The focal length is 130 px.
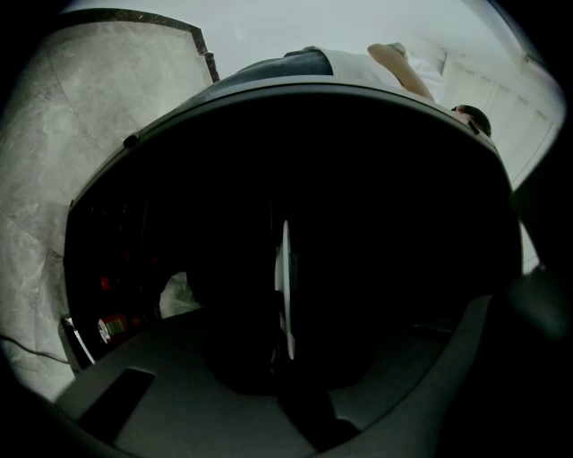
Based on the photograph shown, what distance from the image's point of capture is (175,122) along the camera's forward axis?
0.071 meters

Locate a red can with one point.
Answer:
[112,326]

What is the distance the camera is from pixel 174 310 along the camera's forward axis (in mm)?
202

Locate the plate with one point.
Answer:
(285, 268)

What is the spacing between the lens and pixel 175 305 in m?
0.206

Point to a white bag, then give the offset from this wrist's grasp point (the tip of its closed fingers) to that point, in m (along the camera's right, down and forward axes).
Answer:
(177, 293), offset (-0.230, 0.089, 0.109)

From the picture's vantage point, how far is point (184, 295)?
229 mm
